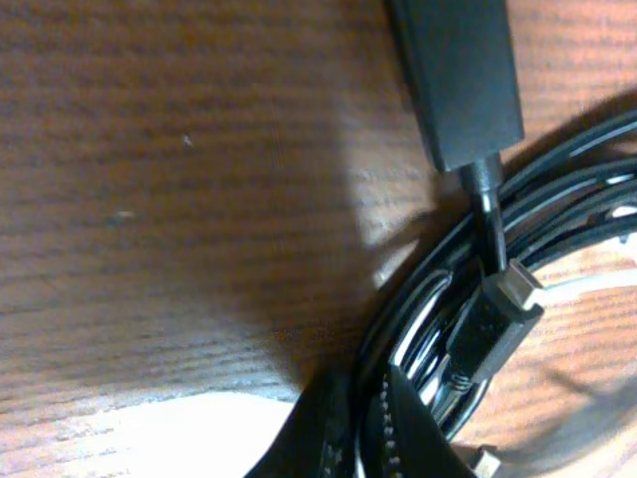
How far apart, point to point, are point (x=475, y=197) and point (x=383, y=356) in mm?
approximately 36 millimetres

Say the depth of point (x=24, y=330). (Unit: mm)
approximately 74 millimetres

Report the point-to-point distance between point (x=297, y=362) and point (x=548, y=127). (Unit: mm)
approximately 68 millimetres

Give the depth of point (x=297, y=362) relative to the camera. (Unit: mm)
approximately 92 millimetres

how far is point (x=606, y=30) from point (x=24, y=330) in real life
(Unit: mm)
approximately 113 millimetres

